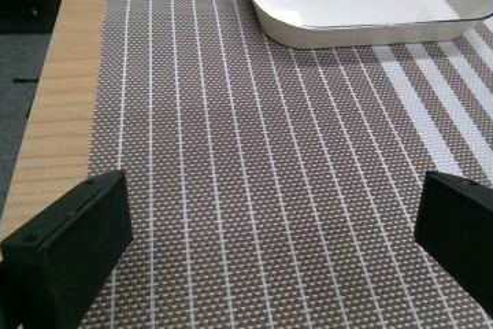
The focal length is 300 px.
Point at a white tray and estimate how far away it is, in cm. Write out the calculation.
Location: (366, 15)
Endpoints: (260, 23), (475, 23)
Span in pixels = 475 − 260 = 215 px
Physical span ≈ 12.3 cm
Distance = focal length × physical span / span in pixels = 300 × 12.3 / 215 = 17.2 cm
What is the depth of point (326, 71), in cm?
16.0
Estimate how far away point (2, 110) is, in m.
0.889
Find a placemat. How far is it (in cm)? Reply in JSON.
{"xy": [275, 141], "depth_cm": 13.4}
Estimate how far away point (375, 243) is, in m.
0.115
